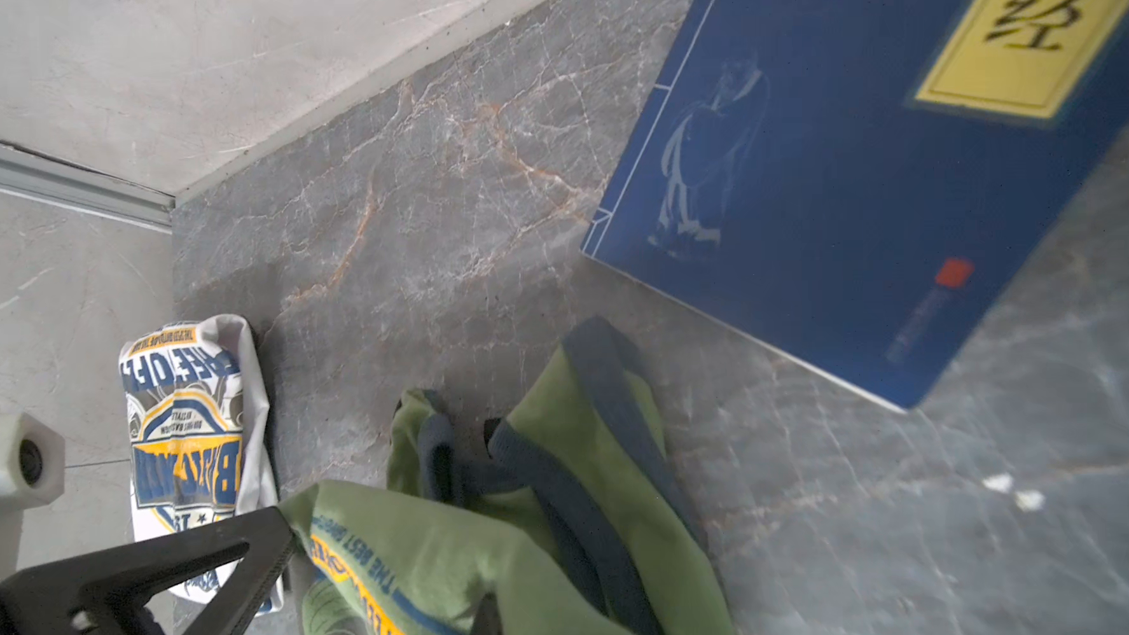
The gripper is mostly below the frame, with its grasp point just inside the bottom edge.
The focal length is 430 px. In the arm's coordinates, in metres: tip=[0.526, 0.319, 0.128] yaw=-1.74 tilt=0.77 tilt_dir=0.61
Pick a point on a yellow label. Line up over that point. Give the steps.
Yellow label: at (1023, 47)
Going straight down, the gripper lands at: (639, 520)
Offset right in the picture ≈ 0.109 m
Offset up in the picture ≈ 0.136 m
Picture right, in the arm's axes = (cos(yaw), sin(yaw)) = (cos(-1.74), sin(-1.74)) = (-0.168, -0.986)
Picture up, in the arm's axes = (-sin(yaw), cos(yaw)) = (0.986, -0.168)
Move = offset right · picture right + offset up · picture up = 0.109 · (-0.168, -0.986) + 0.136 · (0.986, -0.168) = (0.116, -0.130) m
Goal = tip + move = (0.526, 0.319) + (0.116, -0.130) = (0.642, 0.189) m
Length of the move = √(0.116² + (-0.130)²) = 0.174 m
Already lined up (within 0.02 m)? 0.174 ≥ 0.02, so no
